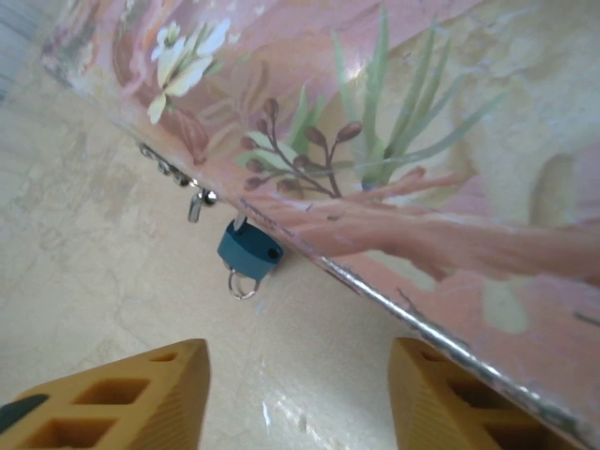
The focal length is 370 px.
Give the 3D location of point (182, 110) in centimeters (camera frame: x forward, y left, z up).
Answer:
(9.3, 2.9, 2.8)

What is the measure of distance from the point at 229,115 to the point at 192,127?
0.012 m

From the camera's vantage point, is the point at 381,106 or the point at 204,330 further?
the point at 204,330

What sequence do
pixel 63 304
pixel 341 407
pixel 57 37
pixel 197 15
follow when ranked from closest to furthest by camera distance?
pixel 197 15 < pixel 341 407 < pixel 57 37 < pixel 63 304

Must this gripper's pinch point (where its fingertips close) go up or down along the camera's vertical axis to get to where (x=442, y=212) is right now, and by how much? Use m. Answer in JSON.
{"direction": "up", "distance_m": 0.035}

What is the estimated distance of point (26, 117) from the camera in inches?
17.63

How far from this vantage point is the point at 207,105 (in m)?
0.087

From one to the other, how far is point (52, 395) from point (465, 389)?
0.078 m

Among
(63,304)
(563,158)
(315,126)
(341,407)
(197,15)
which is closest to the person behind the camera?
(563,158)

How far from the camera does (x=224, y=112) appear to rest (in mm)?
82

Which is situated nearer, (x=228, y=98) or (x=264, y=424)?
(x=228, y=98)

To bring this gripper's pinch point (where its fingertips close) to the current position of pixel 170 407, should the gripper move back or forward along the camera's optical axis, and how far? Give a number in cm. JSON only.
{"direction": "back", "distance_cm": 2.5}

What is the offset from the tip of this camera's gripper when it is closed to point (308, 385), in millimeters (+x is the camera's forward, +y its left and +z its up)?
(51, -4, -30)

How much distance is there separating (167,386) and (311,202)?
0.145ft

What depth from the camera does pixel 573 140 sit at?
43 mm

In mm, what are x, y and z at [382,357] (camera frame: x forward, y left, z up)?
(132, -30, -48)

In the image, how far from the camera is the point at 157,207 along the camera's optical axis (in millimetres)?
236

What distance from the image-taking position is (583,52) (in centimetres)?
4.5

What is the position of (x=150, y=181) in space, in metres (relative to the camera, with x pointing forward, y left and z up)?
(0.250, 0.100, 0.028)

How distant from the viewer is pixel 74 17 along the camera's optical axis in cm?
15.9

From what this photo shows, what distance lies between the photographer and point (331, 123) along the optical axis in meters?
0.062

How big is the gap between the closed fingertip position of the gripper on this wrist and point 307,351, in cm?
5.8

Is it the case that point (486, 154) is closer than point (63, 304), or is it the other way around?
point (486, 154)

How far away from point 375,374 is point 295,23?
114 mm

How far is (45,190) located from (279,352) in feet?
1.039

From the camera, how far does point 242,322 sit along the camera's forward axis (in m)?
0.172
